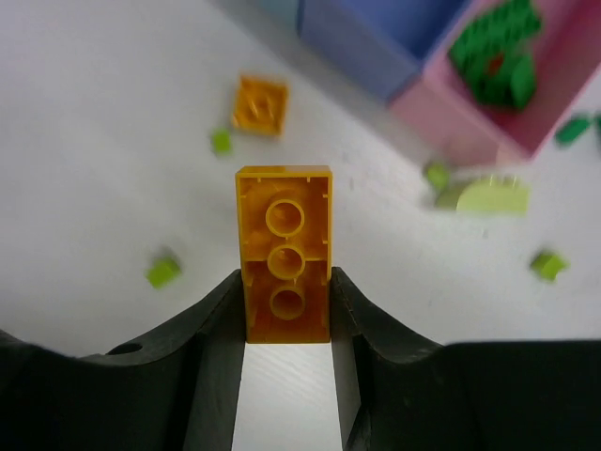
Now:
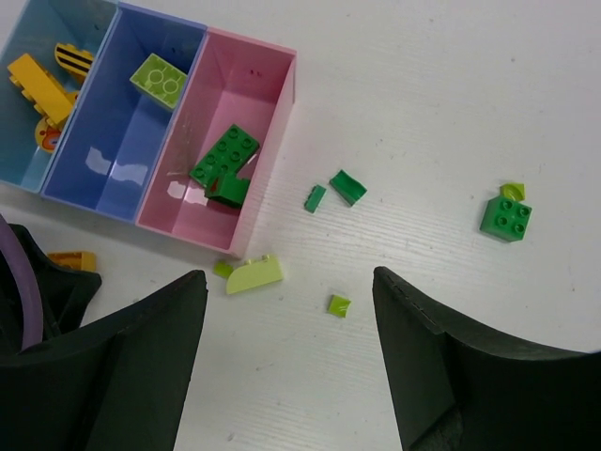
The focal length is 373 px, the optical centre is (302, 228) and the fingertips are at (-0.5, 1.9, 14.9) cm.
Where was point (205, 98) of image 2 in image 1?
out of view
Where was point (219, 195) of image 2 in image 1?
[505, 85]
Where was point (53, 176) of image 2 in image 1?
out of view
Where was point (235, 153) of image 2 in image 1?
[516, 29]
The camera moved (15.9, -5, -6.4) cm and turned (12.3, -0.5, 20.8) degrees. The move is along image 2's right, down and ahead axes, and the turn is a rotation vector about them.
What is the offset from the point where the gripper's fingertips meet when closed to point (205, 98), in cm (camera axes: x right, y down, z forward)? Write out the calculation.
Match in image 1: out of view, so can't triangulate
Estimated depth ≈ 32.2 cm
Right of the camera = (x − centre x) × depth ÷ focal length = (205 − 302) × 32.2 ÷ 373 = -8.4 cm
Down from the camera = (y − centre y) × depth ÷ focal length = (98 − 228) × 32.2 ÷ 373 = -11.2 cm
From the fingertips = (right, down, depth) − fingertips = (-8.4, -11.2, 32.2) − (-0.5, 1.9, 14.9) = (-7.9, -13.1, 17.3) cm
Would the fingertips close on that exact spot? no
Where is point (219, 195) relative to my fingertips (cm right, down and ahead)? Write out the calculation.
Match in image 1: (505, 85)
Lens distortion: small
Corrected for the turn = (505, 85) rotated by (-12.3, 0.5, -20.8) degrees = (448, 112)
Disparity in x = 448 − 219 = 229 px
Pixels from centre = 448 − 302 = 146 px
Depth = (focal length × move right − pixels from centre × move ahead) ÷ disparity = (373 × 15.9 − 146 × (-6.4)) ÷ 229 = (5930.7 − (-934.4)) ÷ 229 = 6865.1 ÷ 229 = 30.0 cm
Right of the camera = (x − centre x) × depth ÷ focal length = (219 − 302) × 30.0 ÷ 373 = -6.7 cm
Down from the camera = (y − centre y) × depth ÷ focal length = (195 − 228) × 30.0 ÷ 373 = -2.7 cm
From the fingertips = (right, down, depth) − fingertips = (-6.7, -2.7, 30.0) − (-0.5, 1.9, 14.9) = (-6.2, -4.6, 15.1) cm
Would the fingertips close on that exact spot? no
